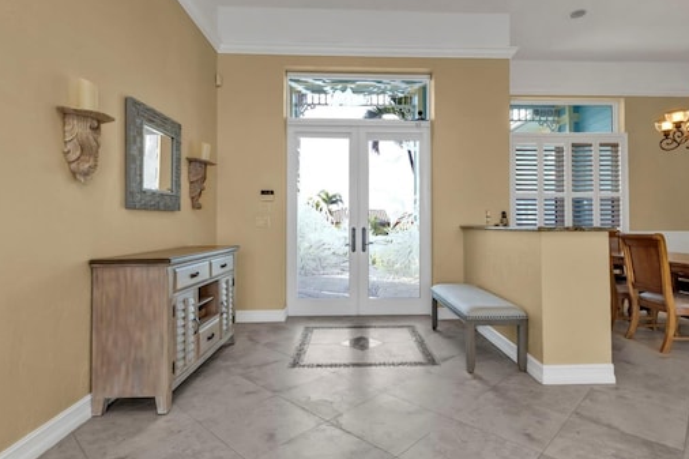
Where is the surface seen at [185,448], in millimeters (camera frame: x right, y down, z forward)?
(-777, 1090, 1939)

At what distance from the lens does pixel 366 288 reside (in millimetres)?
4439

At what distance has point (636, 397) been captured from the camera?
7.30 ft

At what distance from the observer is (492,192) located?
425 centimetres

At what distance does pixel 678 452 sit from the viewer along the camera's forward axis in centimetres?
166

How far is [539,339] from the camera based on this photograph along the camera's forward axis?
2531mm

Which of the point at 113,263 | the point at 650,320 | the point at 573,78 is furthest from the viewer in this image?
the point at 573,78

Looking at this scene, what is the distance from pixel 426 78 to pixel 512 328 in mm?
3037

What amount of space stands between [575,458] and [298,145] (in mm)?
3834

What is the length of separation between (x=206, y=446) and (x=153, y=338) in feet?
2.25

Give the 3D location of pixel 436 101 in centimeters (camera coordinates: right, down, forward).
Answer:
(111, -153, 423)

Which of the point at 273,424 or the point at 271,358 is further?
the point at 271,358

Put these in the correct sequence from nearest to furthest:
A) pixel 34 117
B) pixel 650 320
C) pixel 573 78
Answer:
1. pixel 34 117
2. pixel 650 320
3. pixel 573 78

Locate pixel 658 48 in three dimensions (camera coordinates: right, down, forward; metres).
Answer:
(4.33, -2.49, 4.58)

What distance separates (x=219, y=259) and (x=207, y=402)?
1111 mm

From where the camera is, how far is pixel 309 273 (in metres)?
4.47

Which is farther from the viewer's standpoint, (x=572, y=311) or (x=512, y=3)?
(x=512, y=3)

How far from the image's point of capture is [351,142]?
14.4ft

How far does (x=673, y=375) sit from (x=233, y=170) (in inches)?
175

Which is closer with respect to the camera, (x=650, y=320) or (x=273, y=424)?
(x=273, y=424)

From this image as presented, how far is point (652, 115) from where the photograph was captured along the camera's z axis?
5060mm

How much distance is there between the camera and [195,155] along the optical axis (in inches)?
141

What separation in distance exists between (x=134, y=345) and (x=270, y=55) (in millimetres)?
3389
